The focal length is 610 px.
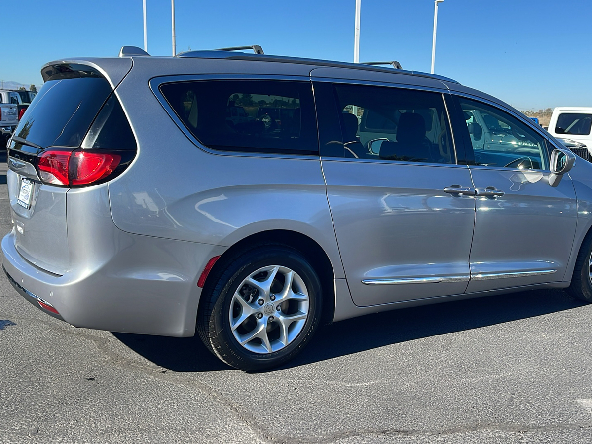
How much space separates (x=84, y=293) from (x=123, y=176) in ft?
2.08

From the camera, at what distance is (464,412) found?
3.18 metres

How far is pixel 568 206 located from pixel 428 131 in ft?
4.58

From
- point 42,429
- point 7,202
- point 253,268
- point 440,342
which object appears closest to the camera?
point 42,429

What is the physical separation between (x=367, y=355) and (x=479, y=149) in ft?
5.61

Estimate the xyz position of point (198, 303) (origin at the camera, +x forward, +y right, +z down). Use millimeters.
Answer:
(3389, -534, 447)

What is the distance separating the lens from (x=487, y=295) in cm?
451

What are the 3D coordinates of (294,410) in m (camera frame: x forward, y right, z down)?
(3.18, -0.01, 0.97)

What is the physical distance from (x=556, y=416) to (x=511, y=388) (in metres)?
0.36

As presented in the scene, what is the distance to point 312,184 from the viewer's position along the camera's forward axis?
362 cm

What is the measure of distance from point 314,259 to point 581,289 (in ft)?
8.56

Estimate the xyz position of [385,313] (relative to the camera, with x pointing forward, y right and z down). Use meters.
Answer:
(4.90, 0.72, 0.73)

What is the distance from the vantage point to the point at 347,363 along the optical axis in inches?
150

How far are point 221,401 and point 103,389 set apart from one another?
65 cm

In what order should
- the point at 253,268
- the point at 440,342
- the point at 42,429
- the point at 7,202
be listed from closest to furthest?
the point at 42,429 → the point at 253,268 → the point at 440,342 → the point at 7,202

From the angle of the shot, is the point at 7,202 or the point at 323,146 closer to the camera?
the point at 323,146

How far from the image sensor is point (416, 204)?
3.96 m

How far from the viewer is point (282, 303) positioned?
3.64 m

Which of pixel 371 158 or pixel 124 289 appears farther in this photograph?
pixel 371 158

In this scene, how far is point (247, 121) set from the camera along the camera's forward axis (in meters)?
3.54

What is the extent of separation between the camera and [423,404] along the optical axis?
325 cm

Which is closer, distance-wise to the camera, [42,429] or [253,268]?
[42,429]

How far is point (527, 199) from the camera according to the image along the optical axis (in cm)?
446
